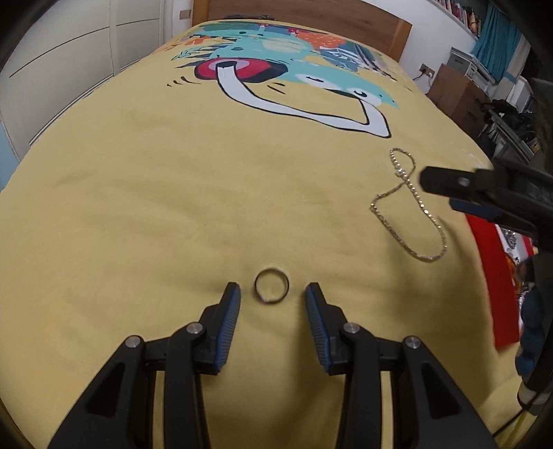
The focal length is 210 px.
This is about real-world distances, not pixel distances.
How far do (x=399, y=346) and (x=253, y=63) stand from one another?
48.5 cm

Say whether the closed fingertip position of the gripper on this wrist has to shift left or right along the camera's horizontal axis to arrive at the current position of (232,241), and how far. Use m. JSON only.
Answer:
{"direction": "left", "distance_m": 0.026}

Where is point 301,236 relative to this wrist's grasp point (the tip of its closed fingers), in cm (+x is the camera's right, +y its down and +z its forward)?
(1.9, -3.2, 0.8)

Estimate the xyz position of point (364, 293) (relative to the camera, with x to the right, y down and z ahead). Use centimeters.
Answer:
(5.9, 3.9, 12.4)

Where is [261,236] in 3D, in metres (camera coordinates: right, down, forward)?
(-0.008, 0.002, 0.135)

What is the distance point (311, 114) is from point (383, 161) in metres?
0.103

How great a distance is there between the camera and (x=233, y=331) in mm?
97

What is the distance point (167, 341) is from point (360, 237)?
0.137 m

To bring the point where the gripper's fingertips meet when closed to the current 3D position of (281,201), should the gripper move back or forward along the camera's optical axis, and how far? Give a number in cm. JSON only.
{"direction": "forward", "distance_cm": 2.1}

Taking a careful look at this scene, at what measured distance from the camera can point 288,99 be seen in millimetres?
246

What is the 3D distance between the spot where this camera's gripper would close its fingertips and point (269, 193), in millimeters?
67

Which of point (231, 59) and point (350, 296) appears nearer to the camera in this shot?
point (350, 296)

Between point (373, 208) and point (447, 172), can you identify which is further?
point (373, 208)

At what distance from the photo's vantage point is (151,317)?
10.0cm

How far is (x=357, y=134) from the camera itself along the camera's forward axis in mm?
221

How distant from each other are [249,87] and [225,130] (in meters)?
0.131

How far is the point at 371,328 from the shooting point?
0.373 ft

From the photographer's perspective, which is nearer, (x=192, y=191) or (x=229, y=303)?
(x=229, y=303)

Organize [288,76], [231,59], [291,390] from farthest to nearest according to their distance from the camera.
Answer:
[231,59] > [288,76] > [291,390]

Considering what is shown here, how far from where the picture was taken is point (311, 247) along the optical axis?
0.445ft

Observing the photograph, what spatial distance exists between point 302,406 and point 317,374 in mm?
21

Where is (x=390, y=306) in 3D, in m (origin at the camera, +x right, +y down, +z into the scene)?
(0.079, 0.050, 0.122)

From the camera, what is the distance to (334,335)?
0.249 feet

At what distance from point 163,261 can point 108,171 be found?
4.85 inches

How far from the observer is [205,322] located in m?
0.083

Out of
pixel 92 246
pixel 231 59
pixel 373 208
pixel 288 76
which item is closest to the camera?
pixel 92 246

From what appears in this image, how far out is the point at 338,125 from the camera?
0.225 metres
